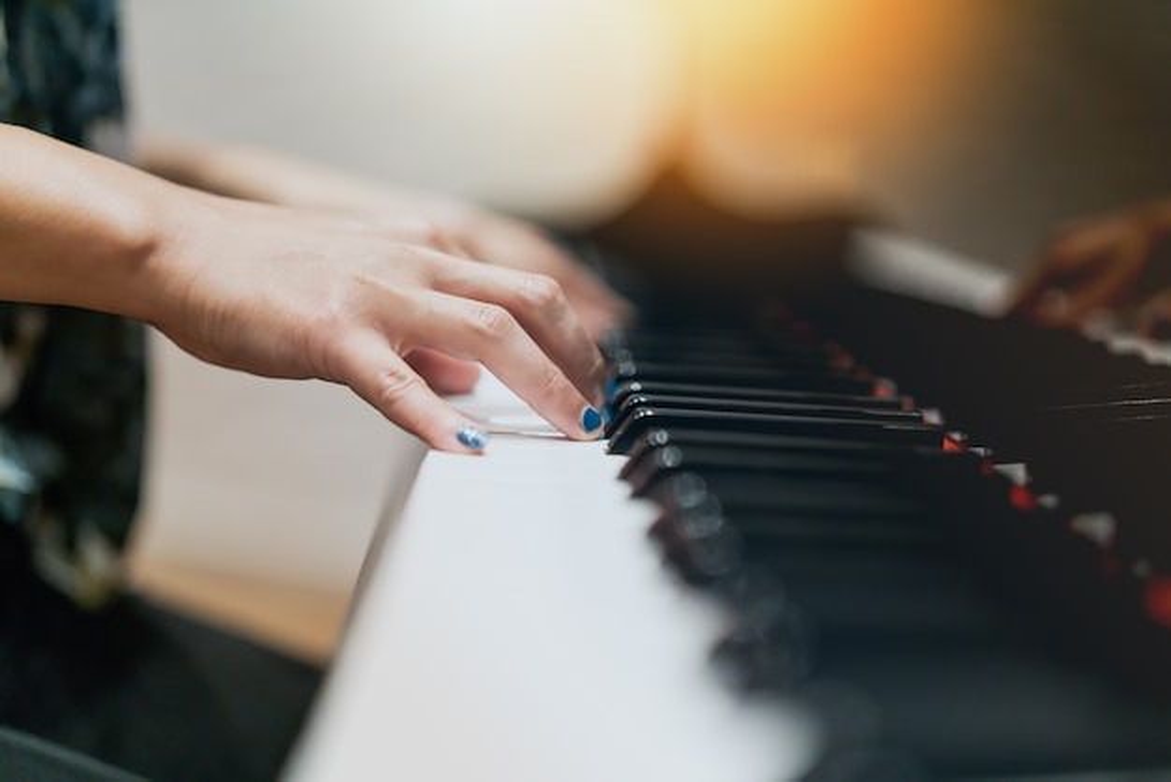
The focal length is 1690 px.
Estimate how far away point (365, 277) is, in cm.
48.9
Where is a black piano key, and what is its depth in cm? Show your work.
Pixel: (773, 427)
Edges: (623, 423), (941, 431)
Size in the image = √((941 - 623)² + (431 - 423)²) = 318 px
True size ≈ 9.2 cm
Distance = focal length × true size / size in the image = 1690 × 9.2 / 318 = 48.9 cm
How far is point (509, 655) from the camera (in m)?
0.36
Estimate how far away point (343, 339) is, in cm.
47.7
